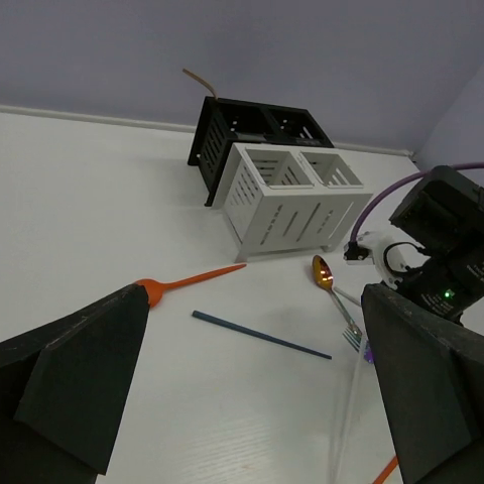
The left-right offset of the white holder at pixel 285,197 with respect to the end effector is 0.03 metres right.
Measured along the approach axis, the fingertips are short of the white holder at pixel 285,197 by 0.28 metres.
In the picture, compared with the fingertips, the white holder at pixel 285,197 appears higher.
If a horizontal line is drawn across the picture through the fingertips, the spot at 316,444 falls below it.
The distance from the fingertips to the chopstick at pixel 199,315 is 0.35 metres.
